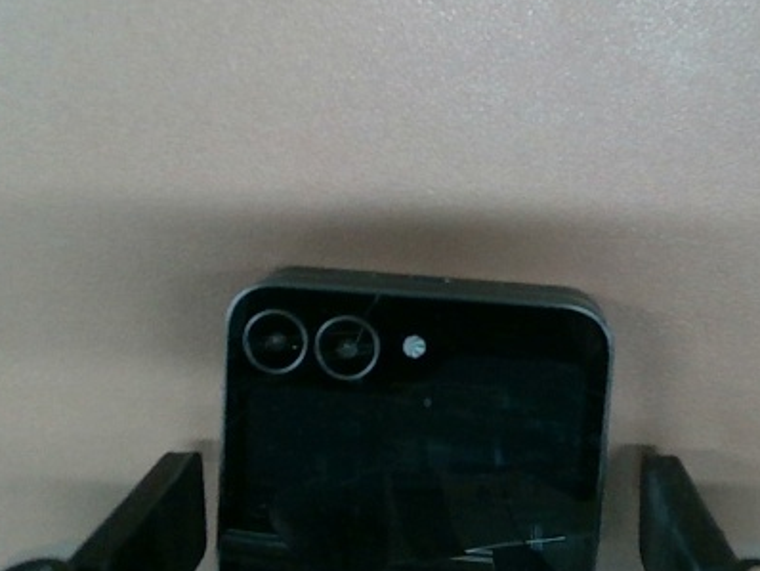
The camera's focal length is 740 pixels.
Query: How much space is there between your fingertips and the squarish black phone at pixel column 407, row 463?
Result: 3.1 centimetres
